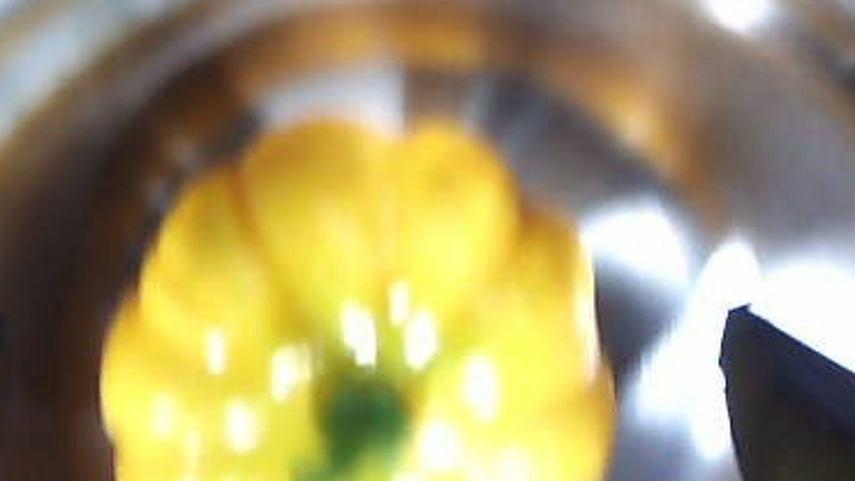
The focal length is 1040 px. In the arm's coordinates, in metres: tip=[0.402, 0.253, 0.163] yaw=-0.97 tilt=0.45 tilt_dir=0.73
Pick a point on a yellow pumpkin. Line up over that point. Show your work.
Yellow pumpkin: pixel (359, 375)
Where the gripper would land: (378, 320)
Error right in the image ≈ -0.002 m
Error up in the image ≈ -0.007 m
Image right, in the arm's axes = (cos(yaw), sin(yaw)) = (cos(-0.97), sin(-0.97)) = (0.565, -0.825)
Image up, in the arm's axes = (-sin(yaw), cos(yaw)) = (0.825, 0.565)
Move = error right · image right + error up · image up = -0.002 · (0.565, -0.825) + (-0.007) · (0.825, 0.565) = (-0.007, -0.002) m
Target = tip + move = (0.402, 0.253) + (-0.007, -0.002) = (0.395, 0.251) m
Distance to move = √((-0.007)² + (-0.002)²) = 0.007 m
Lined up before the move (within 0.02 m)? 0.007 < 0.02, so yes
